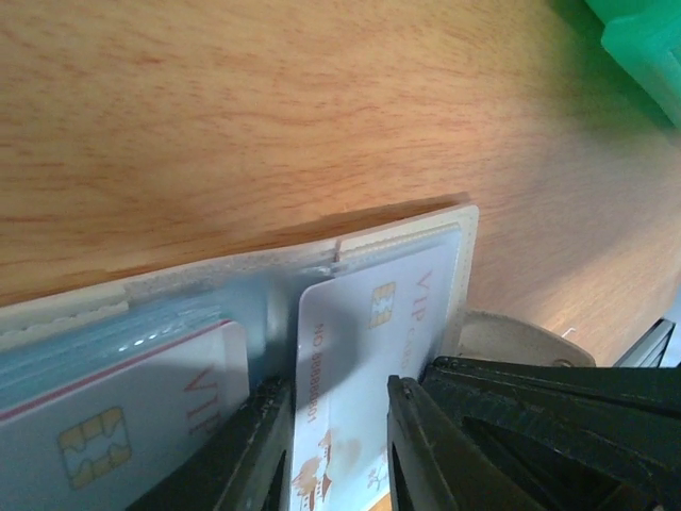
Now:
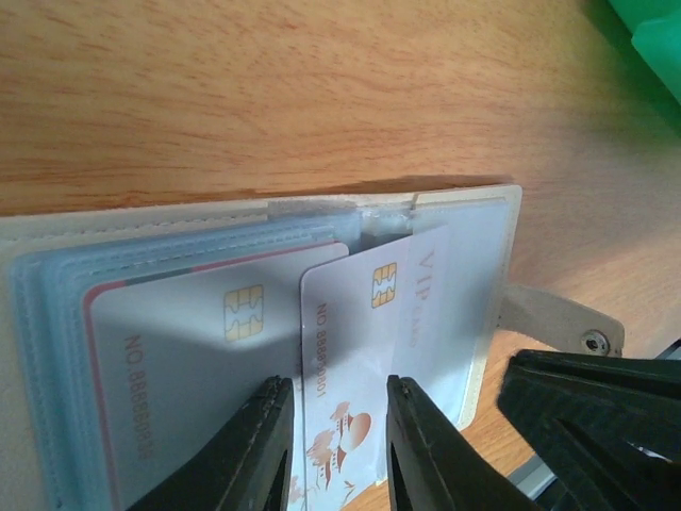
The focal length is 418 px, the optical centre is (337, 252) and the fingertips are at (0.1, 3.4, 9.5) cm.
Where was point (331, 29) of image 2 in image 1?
[215, 57]
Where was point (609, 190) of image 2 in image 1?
[583, 192]
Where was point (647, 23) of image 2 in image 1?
[620, 21]
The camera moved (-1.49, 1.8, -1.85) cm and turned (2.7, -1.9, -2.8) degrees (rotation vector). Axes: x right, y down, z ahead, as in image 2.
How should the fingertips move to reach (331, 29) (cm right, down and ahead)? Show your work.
In image 1: (215, 57)
Lens distortion: small
Corrected for the turn = (215, 57) rotated by (-2.7, 1.9, 2.8) degrees = (241, 77)
Shift in x = 241 - 331 = -90 px
Pixels from centre = 241 - 337 = -96 px
Depth = (focal length * move right - pixels from centre * move ahead) / shift = (418 * (-1.49) - (-96) * (-1.85)) / (-90) = (-622.82 - 177.6) / (-90) = -800.42 / (-90) = 8.9 cm
Right of the camera = (x - centre x) * depth / focal length = (331 - 337) * 8.9 / 418 = -0.1 cm
Down from the camera = (y - centre y) * depth / focal length = (29 - 252) * 8.9 / 418 = -4.7 cm
Offset = (right, down, depth) - fingertips = (-0.1, -4.7, 8.9) - (0.1, 3.4, 9.5) = (-0.2, -8.1, -0.6) cm
Between the fingers? no
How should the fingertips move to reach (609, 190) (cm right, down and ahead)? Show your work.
In image 1: (583, 192)
Lens distortion: small
Corrected for the turn = (583, 192) rotated by (-2.7, 1.9, 2.8) degrees = (603, 224)
Shift in y = 224 - 190 = 34 px
Pixels from centre = 224 - 252 = -28 px
Depth = (focal length * move down - pixels from centre * move ahead) / shift = (418 * 1.8 - (-28) * (-1.85)) / 34 = (752.4 - 51.8) / 34 = 700.6 / 34 = 20.6 cm
Right of the camera: about 13.6 cm
Down from the camera: about -3.1 cm
Offset = (right, down, depth) - fingertips = (13.6, -3.1, 20.6) - (0.1, 3.4, 9.5) = (13.5, -6.5, 11.1) cm
Between the fingers? no
